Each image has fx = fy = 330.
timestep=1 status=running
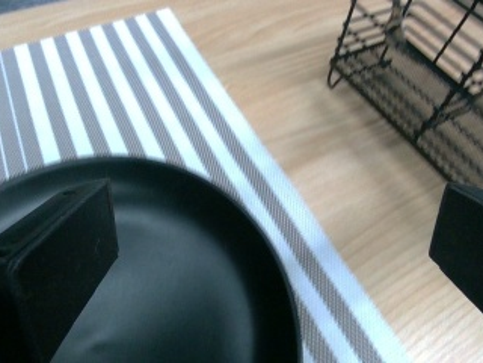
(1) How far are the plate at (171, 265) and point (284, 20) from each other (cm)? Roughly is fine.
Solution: Approx. 27 cm.
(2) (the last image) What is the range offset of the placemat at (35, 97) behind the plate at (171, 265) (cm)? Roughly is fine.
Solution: Approx. 7 cm.
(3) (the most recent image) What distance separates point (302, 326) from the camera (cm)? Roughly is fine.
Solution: Approx. 19 cm.
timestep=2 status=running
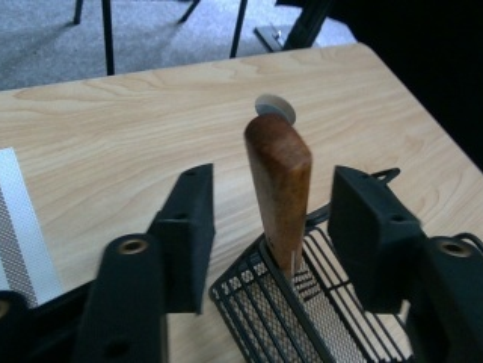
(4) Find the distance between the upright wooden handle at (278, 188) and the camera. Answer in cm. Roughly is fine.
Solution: Approx. 7 cm.
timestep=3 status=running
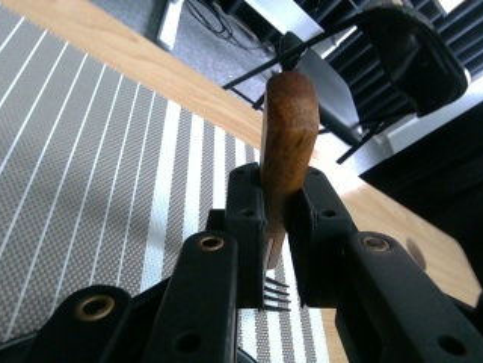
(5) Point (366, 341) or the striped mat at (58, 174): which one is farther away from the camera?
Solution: The striped mat at (58, 174).
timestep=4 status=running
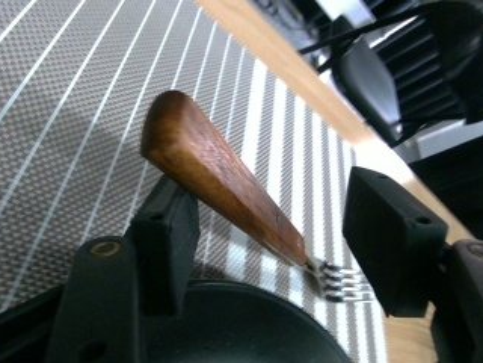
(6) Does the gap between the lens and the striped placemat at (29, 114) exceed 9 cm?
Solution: Yes.
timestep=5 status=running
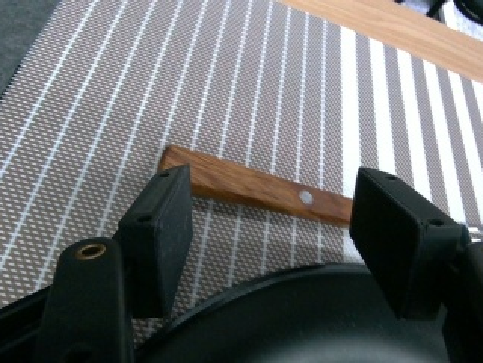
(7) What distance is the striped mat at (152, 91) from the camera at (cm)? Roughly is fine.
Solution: Approx. 15 cm.
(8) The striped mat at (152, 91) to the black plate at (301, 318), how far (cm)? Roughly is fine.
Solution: Approx. 12 cm.
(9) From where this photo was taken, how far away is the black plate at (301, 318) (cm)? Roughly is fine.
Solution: Approx. 11 cm.
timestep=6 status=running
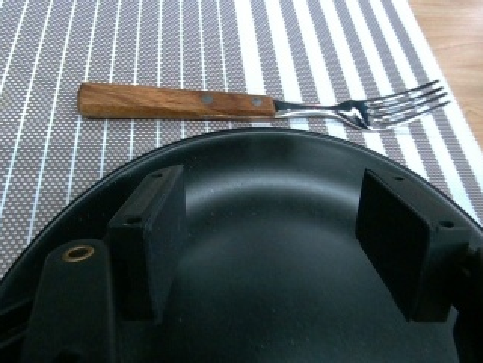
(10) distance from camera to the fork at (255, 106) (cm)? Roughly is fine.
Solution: Approx. 18 cm.
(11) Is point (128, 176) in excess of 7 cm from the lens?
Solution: Yes.
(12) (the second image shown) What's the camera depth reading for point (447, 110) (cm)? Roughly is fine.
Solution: Approx. 117 cm.
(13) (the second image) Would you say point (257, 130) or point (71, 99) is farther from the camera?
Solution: Point (71, 99).
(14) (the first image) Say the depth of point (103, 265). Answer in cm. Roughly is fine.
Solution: Approx. 8 cm.
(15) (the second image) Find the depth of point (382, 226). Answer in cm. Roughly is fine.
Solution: Approx. 7 cm.
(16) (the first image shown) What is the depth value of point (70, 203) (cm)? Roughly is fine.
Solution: Approx. 7 cm.
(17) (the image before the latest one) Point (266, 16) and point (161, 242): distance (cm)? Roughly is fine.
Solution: Approx. 17 cm.
